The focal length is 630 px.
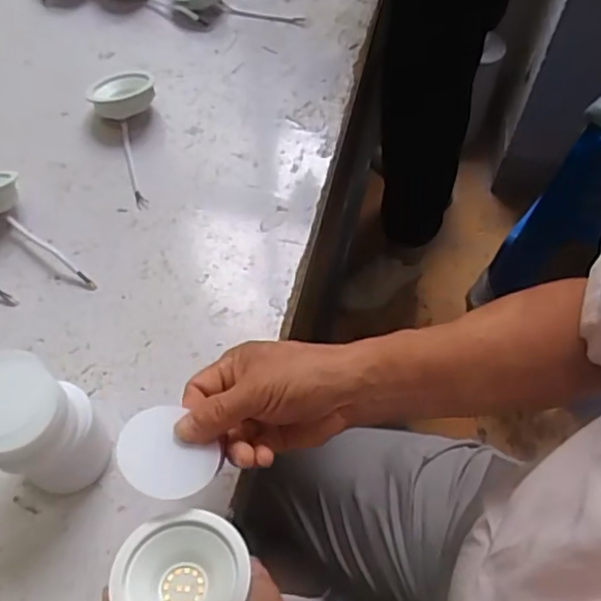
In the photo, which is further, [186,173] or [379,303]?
[379,303]

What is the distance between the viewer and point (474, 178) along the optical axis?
1.586 metres

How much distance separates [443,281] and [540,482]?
103.6 cm

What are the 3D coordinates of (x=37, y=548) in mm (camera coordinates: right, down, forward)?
(-176, 166, 426)

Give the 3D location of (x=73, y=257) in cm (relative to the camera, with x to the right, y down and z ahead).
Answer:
(-19.8, -3.8, 55.3)

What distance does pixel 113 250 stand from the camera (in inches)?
22.13

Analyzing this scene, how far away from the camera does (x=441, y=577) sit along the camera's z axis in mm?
515

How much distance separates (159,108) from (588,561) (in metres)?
0.567

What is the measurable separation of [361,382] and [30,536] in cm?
24.9

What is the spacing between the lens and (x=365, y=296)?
4.537 feet

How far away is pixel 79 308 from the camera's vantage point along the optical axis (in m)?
0.527

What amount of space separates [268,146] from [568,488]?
0.419 metres

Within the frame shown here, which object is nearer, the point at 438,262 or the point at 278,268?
the point at 278,268

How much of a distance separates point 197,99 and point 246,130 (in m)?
0.074

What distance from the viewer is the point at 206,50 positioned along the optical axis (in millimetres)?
716

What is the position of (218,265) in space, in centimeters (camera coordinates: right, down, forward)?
(-7.1, -3.1, 55.0)

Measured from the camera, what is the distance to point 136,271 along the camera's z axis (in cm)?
54.9

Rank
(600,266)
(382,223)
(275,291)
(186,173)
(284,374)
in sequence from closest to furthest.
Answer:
(284,374) → (600,266) → (275,291) → (186,173) → (382,223)

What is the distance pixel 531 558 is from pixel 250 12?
2.207ft

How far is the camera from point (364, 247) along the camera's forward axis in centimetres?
135.2

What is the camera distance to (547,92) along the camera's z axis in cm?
121.8

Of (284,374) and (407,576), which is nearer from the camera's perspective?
(284,374)

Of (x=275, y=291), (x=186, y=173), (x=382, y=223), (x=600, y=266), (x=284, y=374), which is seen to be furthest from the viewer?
(x=382, y=223)
